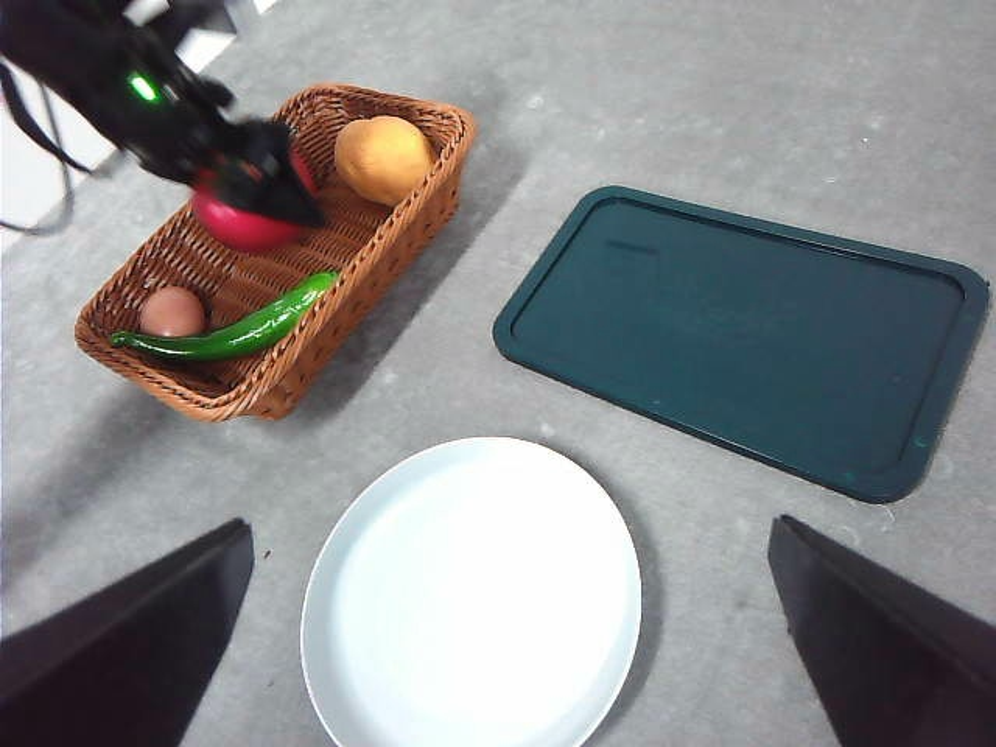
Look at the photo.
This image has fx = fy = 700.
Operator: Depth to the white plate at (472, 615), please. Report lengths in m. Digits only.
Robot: 0.376
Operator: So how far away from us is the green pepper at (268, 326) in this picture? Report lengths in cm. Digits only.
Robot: 49.0
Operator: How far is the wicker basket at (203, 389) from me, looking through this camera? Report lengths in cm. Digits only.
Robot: 46.1
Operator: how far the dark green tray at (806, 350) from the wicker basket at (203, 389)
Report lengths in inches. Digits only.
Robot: 14.9
